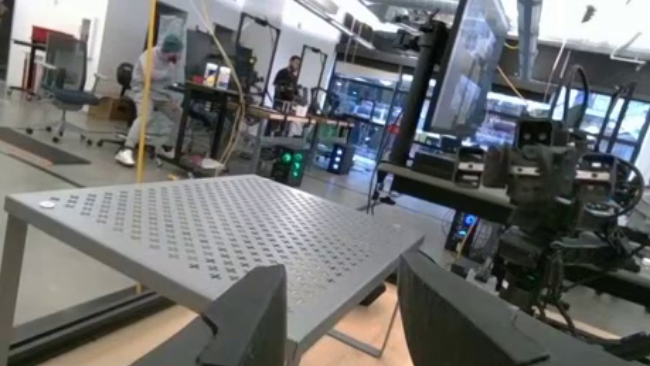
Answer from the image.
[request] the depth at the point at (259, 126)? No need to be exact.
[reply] 4.6 metres.
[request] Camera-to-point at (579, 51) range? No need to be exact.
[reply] 4.5 metres.
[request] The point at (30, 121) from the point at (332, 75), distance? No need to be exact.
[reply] 3.4 metres.
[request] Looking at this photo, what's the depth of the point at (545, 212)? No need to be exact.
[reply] 0.7 metres.
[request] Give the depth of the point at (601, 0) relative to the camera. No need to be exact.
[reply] 3.8 metres.
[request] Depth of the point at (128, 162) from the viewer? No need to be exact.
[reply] 4.4 metres.
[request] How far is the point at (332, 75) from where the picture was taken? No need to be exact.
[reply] 4.9 metres.
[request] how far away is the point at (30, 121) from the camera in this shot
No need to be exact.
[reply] 4.9 metres.
